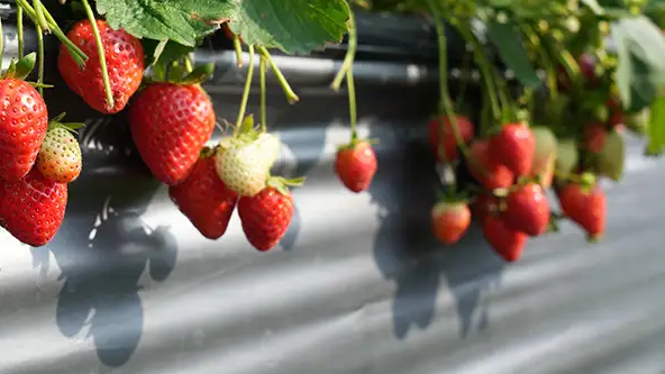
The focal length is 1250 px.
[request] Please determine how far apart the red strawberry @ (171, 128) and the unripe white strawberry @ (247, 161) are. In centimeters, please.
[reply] 3.7
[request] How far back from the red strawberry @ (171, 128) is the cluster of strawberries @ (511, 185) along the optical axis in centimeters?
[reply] 20.0
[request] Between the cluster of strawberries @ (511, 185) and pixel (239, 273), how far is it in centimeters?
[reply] 19.3
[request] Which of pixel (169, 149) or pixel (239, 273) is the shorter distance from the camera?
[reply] pixel (169, 149)
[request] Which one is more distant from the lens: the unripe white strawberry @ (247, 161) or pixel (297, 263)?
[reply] pixel (297, 263)
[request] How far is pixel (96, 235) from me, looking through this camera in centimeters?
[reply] 55.5
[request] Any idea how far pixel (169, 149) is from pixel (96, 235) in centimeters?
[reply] 5.8
